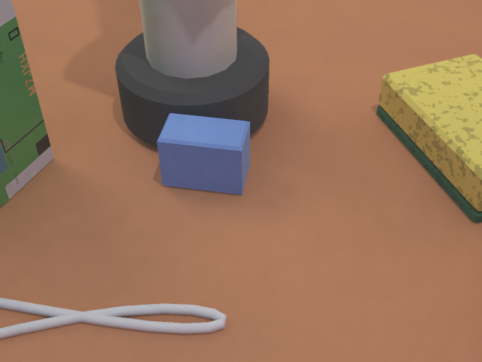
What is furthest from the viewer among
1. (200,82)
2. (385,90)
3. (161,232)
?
(385,90)

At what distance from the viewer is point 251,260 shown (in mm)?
257

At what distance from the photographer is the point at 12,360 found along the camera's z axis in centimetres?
22.3

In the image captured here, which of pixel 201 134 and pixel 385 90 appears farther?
pixel 385 90

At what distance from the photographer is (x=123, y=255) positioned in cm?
25.9

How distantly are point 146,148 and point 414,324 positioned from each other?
15.0 cm

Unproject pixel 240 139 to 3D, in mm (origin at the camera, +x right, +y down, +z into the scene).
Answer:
(0, -18, 270)

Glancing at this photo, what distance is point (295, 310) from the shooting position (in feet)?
0.782

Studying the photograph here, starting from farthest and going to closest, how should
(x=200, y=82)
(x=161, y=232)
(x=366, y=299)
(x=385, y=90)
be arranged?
(x=385, y=90), (x=200, y=82), (x=161, y=232), (x=366, y=299)

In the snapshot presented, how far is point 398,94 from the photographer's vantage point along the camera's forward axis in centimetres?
30.2

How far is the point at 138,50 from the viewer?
0.310 m

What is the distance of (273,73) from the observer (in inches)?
14.08

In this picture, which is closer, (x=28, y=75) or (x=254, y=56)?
(x=28, y=75)

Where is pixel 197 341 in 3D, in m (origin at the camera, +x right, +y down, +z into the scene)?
(-0.016, 0.058, 0.229)

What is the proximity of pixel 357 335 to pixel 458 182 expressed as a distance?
0.087 metres

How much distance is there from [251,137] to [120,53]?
3.00 inches

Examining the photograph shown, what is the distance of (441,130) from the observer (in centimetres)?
27.8

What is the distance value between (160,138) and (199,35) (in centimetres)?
4.9

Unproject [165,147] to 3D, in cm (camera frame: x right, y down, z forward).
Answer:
(-3.2, -1.4, 27.2)

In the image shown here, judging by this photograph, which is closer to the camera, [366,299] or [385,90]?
[366,299]

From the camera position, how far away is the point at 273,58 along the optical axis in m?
0.370

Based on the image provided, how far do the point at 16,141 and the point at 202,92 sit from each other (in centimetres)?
8.4
